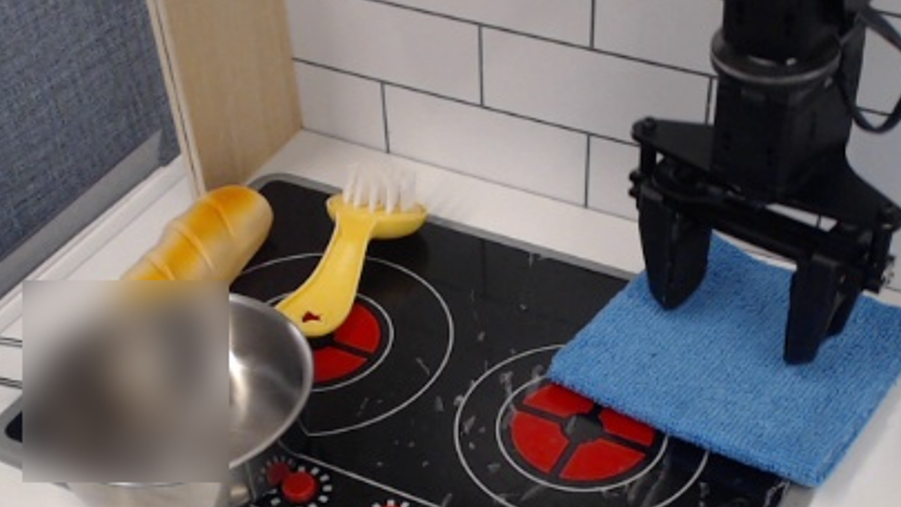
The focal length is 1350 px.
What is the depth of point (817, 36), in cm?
41.5
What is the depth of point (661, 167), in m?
0.481
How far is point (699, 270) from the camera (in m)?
0.517
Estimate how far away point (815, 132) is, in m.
0.445
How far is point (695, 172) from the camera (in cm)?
48.8
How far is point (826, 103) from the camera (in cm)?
44.1
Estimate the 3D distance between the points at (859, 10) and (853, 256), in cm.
7.9
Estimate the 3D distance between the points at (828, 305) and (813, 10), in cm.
9.9
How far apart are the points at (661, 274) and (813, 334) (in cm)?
6.4
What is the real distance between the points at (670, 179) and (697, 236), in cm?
3.1
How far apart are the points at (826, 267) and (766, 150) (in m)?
0.043
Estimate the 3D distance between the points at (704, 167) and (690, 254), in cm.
5.0
